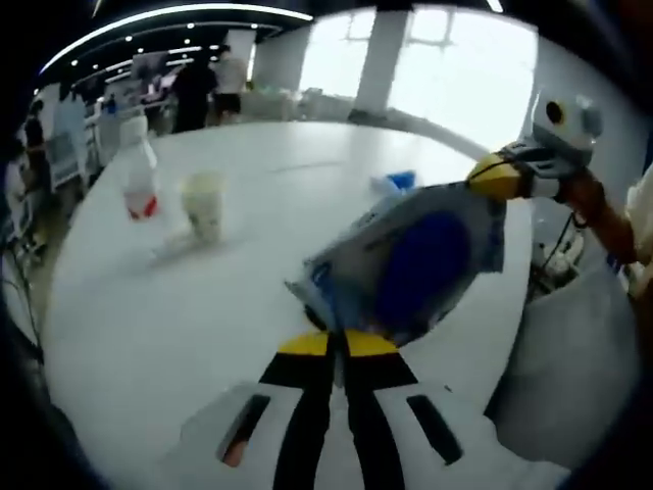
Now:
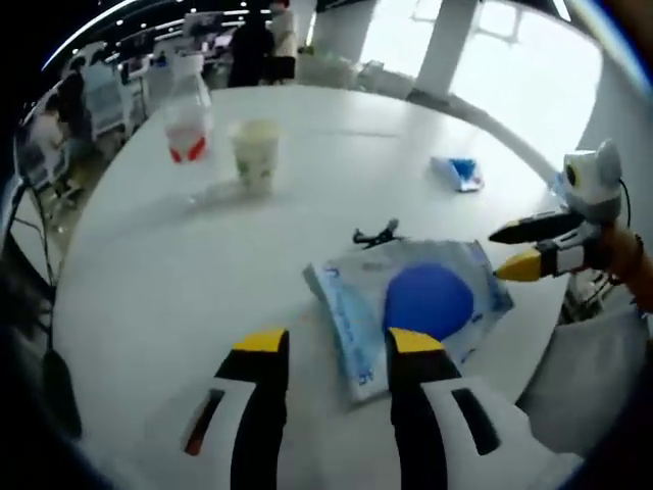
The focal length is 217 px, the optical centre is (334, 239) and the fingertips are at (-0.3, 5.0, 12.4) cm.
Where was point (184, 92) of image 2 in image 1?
[133, 154]
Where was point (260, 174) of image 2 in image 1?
[209, 223]
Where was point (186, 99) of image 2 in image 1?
[135, 162]
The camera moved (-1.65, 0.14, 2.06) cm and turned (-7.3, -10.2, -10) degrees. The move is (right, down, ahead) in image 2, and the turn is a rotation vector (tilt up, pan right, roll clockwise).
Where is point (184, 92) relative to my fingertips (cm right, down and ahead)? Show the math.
In image 1: (133, 154)
Lens distortion: too large to triangulate
Depth ~ 13.2 cm
Right of the camera ~ -14.4 cm
Down from the camera ~ -14.0 cm
Offset = (right, down, depth) - fingertips = (-14.4, -14.0, 13.2) - (-0.3, 5.0, 12.4) = (-14.1, -19.0, 0.8) cm
Between the fingers? no
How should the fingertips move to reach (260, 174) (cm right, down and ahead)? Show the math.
In image 1: (209, 223)
Lens distortion: too large to triangulate
Depth ~ 23.0 cm
Right of the camera ~ -8.5 cm
Down from the camera ~ -7.5 cm
Offset = (right, down, depth) - fingertips = (-8.5, -7.5, 23.0) - (-0.3, 5.0, 12.4) = (-8.2, -12.5, 10.6) cm
Between the fingers? no
